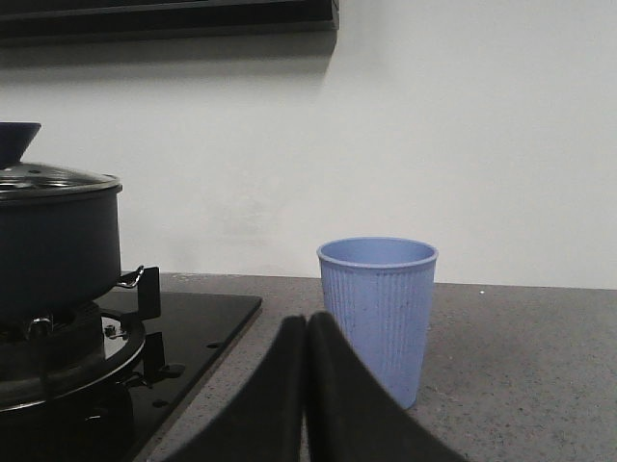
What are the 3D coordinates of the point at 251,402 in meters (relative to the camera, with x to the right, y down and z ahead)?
(-0.008, 0.028, 0.074)

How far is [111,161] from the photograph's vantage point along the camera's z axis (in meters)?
0.62

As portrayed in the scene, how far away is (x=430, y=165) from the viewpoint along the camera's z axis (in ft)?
1.90

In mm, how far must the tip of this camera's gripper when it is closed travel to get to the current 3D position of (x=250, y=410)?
46

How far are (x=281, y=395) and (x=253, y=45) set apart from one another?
56.1 cm

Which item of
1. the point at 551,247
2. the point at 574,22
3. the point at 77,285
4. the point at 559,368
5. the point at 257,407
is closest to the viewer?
the point at 257,407

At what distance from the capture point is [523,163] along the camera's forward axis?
0.57m

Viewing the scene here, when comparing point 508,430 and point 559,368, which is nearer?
point 508,430

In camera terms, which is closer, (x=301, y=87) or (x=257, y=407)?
(x=257, y=407)

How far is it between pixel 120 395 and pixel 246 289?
0.827 ft

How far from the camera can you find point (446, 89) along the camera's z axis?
1.844 feet

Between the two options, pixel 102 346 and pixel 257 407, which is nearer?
pixel 257 407

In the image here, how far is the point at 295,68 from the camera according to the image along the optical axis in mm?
579

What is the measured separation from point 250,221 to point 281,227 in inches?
1.68

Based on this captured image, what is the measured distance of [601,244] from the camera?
57.3 cm

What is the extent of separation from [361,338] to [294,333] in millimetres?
209

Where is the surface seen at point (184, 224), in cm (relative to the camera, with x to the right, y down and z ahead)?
(-16.1, 0.7, 63.1)

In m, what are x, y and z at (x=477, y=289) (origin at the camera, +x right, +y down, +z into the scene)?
(0.204, 0.082, 0.565)

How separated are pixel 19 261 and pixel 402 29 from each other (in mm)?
460

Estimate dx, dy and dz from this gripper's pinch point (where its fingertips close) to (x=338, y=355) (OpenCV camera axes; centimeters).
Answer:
(0.3, -0.6, -2.7)

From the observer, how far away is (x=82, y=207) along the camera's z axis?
33.9cm

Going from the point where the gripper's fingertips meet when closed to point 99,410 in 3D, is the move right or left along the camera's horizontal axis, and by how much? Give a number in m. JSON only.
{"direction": "left", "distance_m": 0.139}

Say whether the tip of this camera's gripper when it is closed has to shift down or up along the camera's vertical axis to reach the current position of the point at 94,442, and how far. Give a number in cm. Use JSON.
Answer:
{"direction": "down", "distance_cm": 10.0}

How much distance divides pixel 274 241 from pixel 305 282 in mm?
69

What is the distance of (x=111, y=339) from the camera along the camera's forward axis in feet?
1.34

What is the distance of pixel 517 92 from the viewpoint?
21.80 inches

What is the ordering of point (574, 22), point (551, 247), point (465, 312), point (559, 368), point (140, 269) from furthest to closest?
point (551, 247) → point (574, 22) → point (465, 312) → point (140, 269) → point (559, 368)
